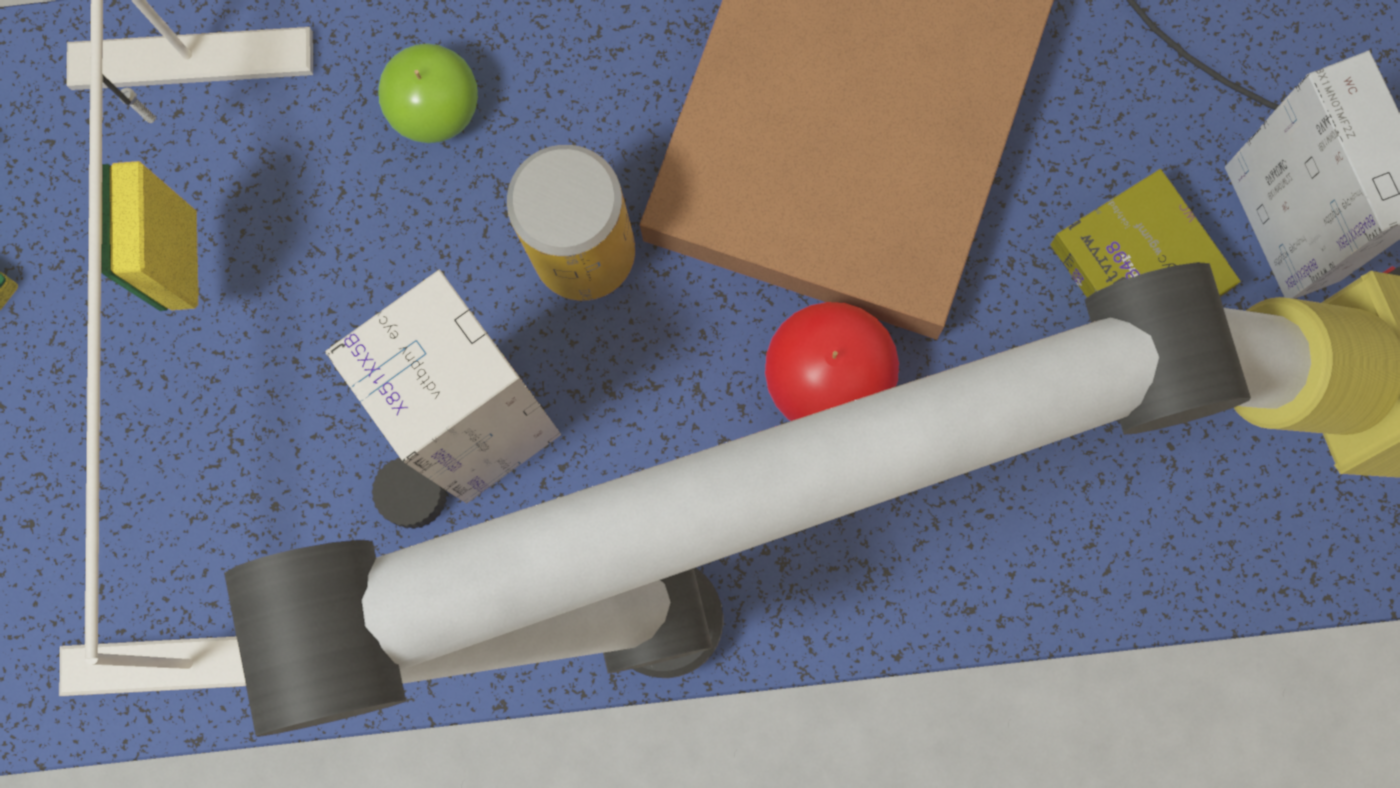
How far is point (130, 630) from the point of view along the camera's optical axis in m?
1.06

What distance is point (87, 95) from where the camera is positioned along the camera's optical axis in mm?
1127

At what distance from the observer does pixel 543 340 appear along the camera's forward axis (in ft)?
3.57

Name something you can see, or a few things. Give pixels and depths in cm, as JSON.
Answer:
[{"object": "cap", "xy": [407, 496], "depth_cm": 105.0}, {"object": "box", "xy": [443, 390], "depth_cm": 88.3}]

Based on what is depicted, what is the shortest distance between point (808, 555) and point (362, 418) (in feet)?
0.97

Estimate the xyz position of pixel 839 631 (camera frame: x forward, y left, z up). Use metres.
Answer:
(1.051, -0.086, -0.146)

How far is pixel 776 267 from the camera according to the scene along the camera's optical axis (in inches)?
41.37

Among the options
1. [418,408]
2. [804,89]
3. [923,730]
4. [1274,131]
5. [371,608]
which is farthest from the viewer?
[923,730]

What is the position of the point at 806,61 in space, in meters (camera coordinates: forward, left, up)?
(1.073, -0.067, 0.209)

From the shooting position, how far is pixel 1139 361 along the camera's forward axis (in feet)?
2.29

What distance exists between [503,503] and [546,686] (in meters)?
0.12

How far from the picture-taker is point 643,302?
1.09m

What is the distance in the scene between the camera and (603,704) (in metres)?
1.05

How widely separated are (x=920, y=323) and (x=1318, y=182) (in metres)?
0.24

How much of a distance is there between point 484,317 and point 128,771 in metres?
0.92

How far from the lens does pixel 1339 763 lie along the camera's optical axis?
172.3cm

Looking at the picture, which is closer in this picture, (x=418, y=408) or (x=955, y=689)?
(x=418, y=408)

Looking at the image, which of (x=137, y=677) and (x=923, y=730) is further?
(x=923, y=730)
